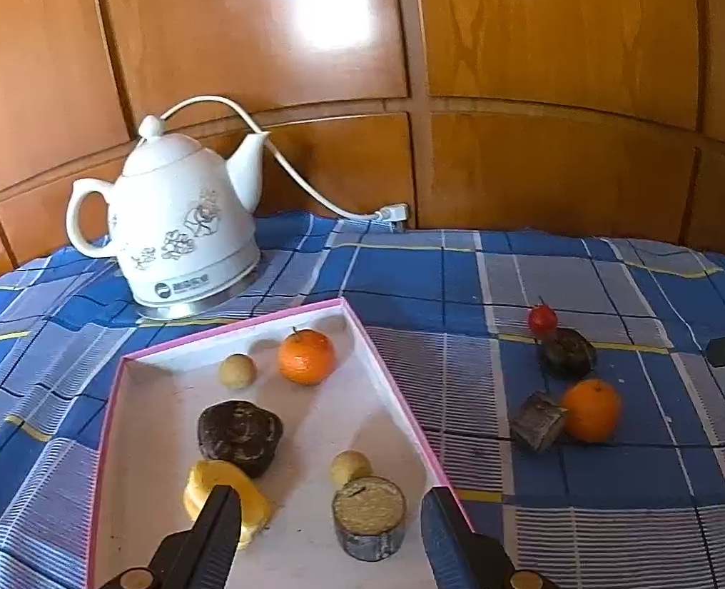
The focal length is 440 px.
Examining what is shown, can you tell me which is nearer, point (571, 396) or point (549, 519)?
point (549, 519)

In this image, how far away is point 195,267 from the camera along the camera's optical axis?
15.56 inches

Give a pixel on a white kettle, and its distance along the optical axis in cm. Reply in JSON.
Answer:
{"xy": [180, 232], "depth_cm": 37.5}

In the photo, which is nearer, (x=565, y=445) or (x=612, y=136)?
(x=565, y=445)

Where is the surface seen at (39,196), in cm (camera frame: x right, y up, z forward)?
(-53.8, 19.8, 59.1)

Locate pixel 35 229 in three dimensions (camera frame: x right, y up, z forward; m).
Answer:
(-0.578, 0.149, 0.627)

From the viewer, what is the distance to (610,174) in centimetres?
48.9

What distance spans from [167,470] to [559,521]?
239 millimetres

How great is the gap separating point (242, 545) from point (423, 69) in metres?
0.500

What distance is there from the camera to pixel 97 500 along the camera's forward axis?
19.4 centimetres

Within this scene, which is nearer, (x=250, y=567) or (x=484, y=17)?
(x=250, y=567)

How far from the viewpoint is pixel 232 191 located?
1.340ft

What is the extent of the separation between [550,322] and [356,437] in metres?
0.189

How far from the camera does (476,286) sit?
414 mm

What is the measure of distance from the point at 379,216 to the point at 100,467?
1.302 feet

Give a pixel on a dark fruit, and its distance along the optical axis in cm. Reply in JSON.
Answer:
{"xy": [238, 430], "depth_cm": 23.5}

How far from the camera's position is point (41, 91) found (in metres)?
0.491

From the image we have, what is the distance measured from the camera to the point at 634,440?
9.61 inches

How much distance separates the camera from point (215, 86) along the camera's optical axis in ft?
1.619

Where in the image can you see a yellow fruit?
(205, 481)
